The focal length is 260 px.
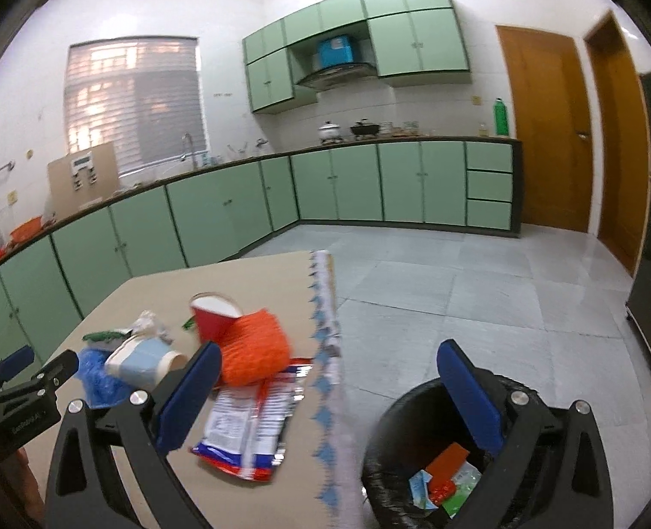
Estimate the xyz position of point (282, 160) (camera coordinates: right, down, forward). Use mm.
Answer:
(-422, -1013, 2395)

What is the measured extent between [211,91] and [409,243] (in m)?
2.411

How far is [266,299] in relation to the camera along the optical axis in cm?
38.5

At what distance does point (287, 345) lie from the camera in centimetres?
22.8

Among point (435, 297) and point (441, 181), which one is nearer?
point (435, 297)

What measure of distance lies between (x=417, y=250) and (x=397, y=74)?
1.469 m

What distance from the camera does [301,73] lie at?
224.5 centimetres

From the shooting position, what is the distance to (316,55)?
7.425 feet

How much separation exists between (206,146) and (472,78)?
250.0 cm

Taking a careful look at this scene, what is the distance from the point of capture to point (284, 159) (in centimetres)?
243.2

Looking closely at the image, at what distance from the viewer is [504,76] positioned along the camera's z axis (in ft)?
4.823

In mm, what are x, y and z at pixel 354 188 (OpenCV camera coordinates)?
(252, -671, 2261)

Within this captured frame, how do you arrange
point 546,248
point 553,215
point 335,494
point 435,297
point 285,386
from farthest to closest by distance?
point 553,215 > point 546,248 > point 435,297 > point 285,386 > point 335,494

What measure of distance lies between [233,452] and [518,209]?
214.7 cm

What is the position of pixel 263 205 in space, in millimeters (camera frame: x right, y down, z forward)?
(-555, -531, 2269)

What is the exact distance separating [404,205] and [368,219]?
366mm

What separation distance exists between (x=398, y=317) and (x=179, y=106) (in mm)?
2502

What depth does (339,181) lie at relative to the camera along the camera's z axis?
230.8 cm

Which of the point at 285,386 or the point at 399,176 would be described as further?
the point at 399,176

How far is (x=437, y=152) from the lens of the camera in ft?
5.732

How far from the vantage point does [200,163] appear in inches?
85.59

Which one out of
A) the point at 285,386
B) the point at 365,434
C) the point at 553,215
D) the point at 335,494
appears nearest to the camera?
the point at 335,494

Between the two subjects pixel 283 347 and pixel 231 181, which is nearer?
pixel 283 347
